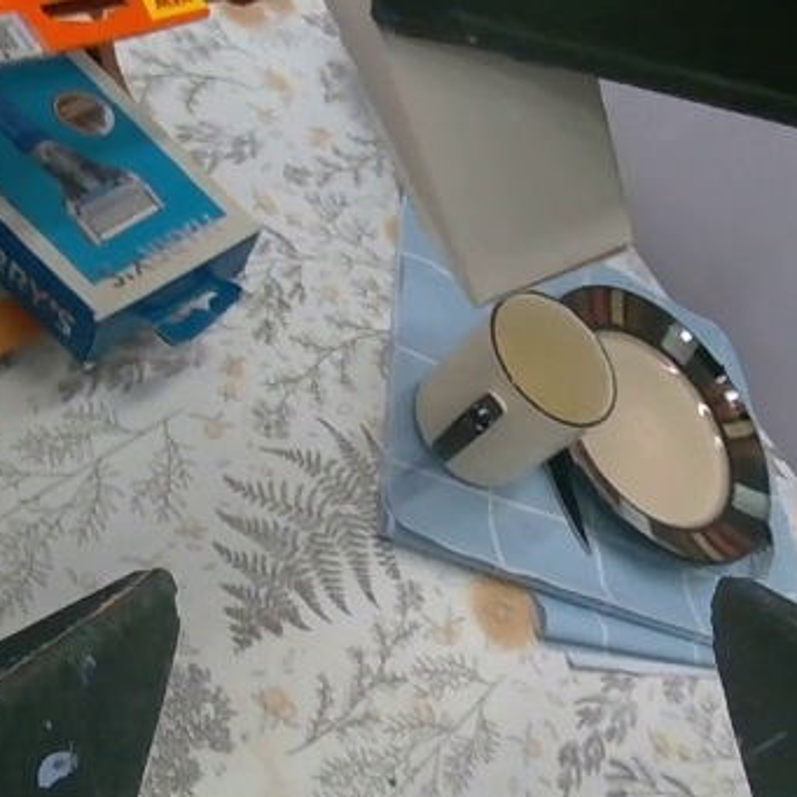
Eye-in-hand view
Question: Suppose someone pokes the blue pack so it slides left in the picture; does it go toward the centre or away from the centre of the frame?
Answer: Away from the centre.

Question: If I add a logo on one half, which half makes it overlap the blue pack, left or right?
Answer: Left.

